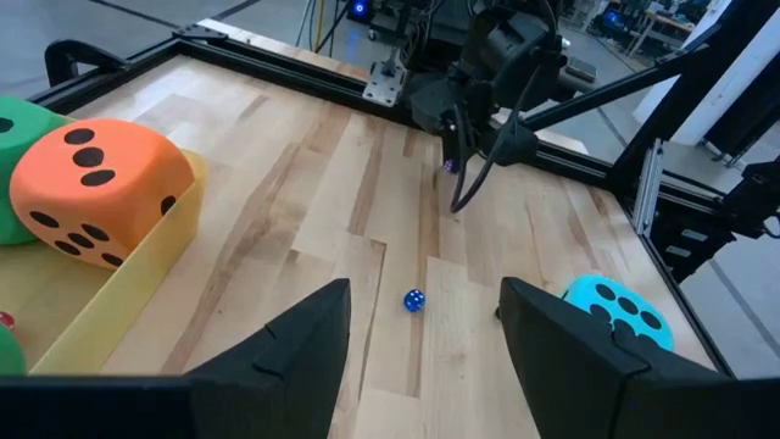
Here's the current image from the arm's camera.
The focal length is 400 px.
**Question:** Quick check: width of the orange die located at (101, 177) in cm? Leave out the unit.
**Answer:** 9.3

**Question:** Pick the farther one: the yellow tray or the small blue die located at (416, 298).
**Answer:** small blue die

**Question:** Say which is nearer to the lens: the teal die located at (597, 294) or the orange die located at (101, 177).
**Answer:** orange die

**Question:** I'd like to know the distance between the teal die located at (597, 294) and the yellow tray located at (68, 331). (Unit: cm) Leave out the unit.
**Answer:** 34.2

